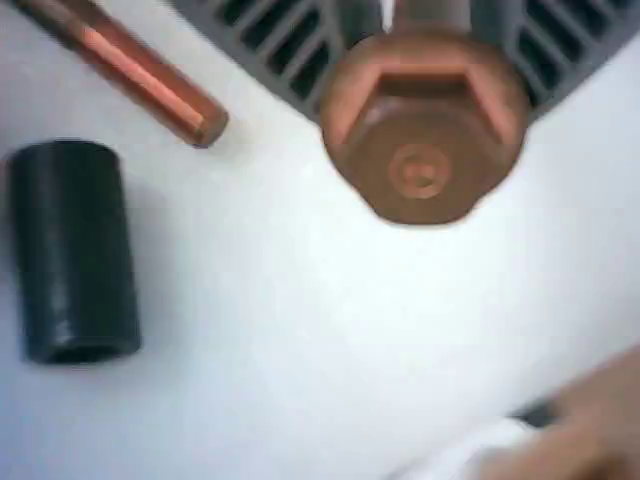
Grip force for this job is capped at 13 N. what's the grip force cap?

The grip force cap is 13 N.

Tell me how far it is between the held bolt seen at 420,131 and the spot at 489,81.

approximately 0.4 inches

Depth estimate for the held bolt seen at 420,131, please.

approximately 2.5 inches

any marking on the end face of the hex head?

Yes, there's a small round ring-shaped mark near its middle.

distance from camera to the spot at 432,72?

approximately 2.5 inches

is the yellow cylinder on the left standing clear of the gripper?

It's clear, but black, not yellow.

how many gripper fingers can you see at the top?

Two gripper fingers are visible.

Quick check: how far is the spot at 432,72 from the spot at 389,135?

approximately 0.4 inches

